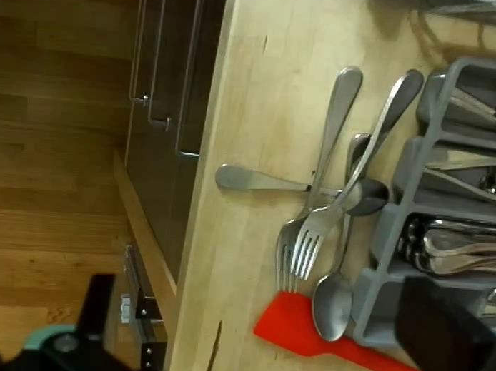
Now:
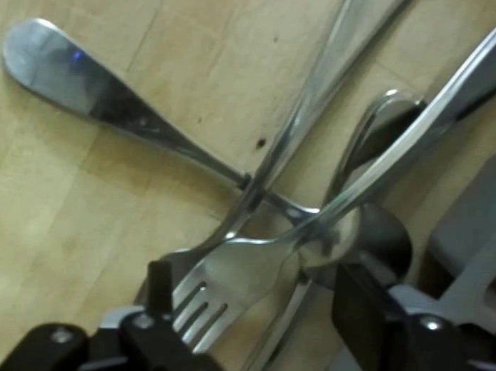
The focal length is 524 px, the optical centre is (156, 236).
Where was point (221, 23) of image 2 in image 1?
[286, 139]
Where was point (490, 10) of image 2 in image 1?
[383, 93]
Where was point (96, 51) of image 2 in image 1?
[245, 165]
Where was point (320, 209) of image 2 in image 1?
[343, 189]
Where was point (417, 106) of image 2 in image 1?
[368, 136]
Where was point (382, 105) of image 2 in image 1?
[354, 141]
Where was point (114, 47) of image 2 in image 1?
[251, 161]
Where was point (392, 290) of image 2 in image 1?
[383, 207]
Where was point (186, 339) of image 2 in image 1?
[308, 255]
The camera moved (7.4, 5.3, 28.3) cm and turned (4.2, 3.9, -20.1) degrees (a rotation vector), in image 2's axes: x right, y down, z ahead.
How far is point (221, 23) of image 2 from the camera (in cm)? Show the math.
Match in image 1: (286, 139)
Lens distortion: small
Corrected for the turn = (286, 139) rotated by (-4.2, -3.9, 20.1) degrees = (267, 222)
Disparity in y = 222 - 23 = 199 px
Pixels from centre = 222 - 236 = -14 px
Depth = (focal length * move down - pixels from centre * move ahead) / disparity = (524 * 5.3 - (-14) * 28.3) / 199 = (2777.2 - (-396.2)) / 199 = 3173.4 / 199 = 15.9 cm
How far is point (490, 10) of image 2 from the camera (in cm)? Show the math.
Match in image 1: (383, 93)
Lens distortion: small
Corrected for the turn = (383, 93) rotated by (-4.2, -3.9, 20.1) degrees = (367, 213)
Disparity in y = 213 - 10 = 203 px
Pixels from centre = 213 - 236 = -23 px
Depth = (focal length * move down - pixels from centre * move ahead) / disparity = (524 * 5.3 - (-23) * 28.3) / 203 = (2777.2 - (-650.9)) / 203 = 3428.1 / 203 = 16.9 cm
